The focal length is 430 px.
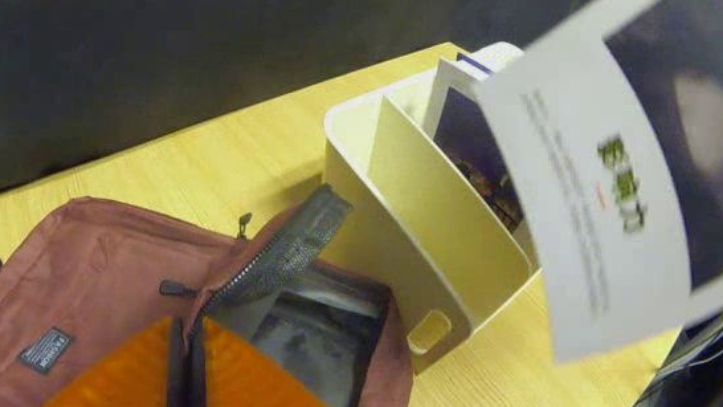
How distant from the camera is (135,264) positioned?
36.4cm

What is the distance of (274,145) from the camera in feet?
2.002

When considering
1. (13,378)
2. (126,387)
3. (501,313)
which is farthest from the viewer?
(501,313)

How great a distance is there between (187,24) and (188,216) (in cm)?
26.9

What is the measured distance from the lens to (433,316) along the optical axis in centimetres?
35.5

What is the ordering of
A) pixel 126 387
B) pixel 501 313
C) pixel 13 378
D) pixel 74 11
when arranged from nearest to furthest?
pixel 126 387, pixel 13 378, pixel 74 11, pixel 501 313

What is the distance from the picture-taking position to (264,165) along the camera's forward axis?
0.578 m

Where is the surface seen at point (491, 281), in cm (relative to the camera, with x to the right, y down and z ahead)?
(13.4, 8.5, 40.1)

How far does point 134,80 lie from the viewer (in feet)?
1.420

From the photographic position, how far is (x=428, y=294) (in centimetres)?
35.2

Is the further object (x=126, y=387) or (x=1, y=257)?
(x=1, y=257)

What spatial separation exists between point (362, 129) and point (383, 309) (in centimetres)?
20.7

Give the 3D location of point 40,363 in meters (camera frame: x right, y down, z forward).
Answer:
(-0.257, 0.176, 0.270)

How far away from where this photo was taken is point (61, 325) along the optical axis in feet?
0.990

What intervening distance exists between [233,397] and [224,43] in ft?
1.645

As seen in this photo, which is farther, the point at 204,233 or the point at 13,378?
the point at 204,233

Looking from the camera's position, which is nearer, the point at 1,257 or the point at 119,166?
the point at 1,257

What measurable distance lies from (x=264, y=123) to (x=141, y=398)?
0.595 meters

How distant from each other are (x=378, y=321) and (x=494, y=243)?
5.10 inches

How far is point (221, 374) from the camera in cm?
10.6

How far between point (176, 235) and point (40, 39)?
27.7 cm

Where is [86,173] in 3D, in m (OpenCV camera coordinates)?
(-0.373, -0.043, 0.490)

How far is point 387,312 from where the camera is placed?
385 mm
